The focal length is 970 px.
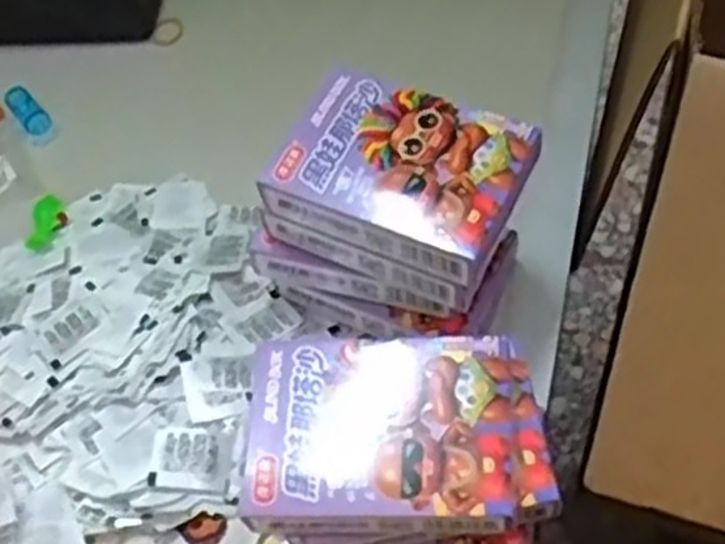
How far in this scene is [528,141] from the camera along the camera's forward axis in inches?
14.53

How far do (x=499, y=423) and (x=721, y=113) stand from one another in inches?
5.62

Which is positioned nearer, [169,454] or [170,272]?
[169,454]

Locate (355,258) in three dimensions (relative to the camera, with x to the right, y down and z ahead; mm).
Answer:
(-3, -6, 391)

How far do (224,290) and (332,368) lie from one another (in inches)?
4.41

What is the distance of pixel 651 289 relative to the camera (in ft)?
1.22

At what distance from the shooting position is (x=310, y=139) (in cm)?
38.0

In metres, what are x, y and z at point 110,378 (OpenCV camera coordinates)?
(-0.107, 0.045, 0.414)

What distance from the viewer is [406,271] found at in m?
0.38

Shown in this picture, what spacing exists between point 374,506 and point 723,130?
18.8 centimetres

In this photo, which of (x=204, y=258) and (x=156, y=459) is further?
(x=204, y=258)

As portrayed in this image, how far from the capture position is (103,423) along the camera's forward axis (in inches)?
16.01

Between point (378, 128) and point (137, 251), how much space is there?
5.75 inches

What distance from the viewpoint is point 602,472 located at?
0.38m

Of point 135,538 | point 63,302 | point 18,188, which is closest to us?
point 135,538

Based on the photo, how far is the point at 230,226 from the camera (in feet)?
1.54

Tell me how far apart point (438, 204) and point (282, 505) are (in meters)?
0.12

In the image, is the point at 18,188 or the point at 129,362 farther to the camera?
the point at 18,188

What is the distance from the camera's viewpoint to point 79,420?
40.9 cm

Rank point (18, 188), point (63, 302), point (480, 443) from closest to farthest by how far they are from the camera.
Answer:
point (480, 443), point (63, 302), point (18, 188)

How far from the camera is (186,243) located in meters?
0.46

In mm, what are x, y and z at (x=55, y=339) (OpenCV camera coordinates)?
(-135, 30, 430)
